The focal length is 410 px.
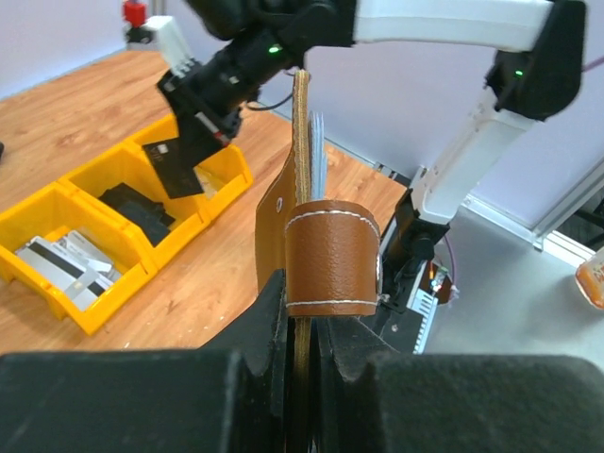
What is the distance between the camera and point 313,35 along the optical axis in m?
0.383

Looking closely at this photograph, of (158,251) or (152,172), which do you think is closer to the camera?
(158,251)

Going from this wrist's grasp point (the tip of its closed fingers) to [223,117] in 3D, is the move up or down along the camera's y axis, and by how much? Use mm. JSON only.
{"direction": "up", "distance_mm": 143}

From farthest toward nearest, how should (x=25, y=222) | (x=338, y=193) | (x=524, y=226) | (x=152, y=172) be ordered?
1. (x=524, y=226)
2. (x=338, y=193)
3. (x=152, y=172)
4. (x=25, y=222)

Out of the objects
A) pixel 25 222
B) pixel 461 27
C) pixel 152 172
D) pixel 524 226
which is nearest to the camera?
pixel 461 27

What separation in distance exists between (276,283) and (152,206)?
1.889 feet

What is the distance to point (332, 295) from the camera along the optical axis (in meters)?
0.091

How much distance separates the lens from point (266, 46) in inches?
15.93

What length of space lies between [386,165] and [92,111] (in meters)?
0.632

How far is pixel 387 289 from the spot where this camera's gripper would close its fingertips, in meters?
0.549

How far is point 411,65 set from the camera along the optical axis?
81.3 centimetres

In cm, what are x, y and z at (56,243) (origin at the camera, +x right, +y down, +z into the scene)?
(-33.7, 2.4, 55.9)

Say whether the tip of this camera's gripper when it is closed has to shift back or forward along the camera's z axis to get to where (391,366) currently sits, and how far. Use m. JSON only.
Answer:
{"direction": "back", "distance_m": 0.116}

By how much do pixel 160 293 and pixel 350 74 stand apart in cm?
60.8

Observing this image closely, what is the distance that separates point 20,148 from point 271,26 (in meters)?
0.521

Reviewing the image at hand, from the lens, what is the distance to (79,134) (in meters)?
0.726

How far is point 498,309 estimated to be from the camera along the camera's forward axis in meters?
0.718

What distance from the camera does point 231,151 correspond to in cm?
69.4

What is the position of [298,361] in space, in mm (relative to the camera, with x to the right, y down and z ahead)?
(-1, 32, 95)

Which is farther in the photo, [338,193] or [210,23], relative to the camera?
[338,193]

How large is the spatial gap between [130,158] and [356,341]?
62.5 centimetres

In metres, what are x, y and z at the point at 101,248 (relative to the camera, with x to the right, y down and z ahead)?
(-0.285, 0.032, 0.581)

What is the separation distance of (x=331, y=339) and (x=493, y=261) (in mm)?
801

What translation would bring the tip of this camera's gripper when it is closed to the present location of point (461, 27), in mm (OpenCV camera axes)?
(152, -211, 239)

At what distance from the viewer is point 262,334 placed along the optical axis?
87mm

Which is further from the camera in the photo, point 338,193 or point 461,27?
point 338,193

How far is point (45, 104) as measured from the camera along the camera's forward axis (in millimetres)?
752
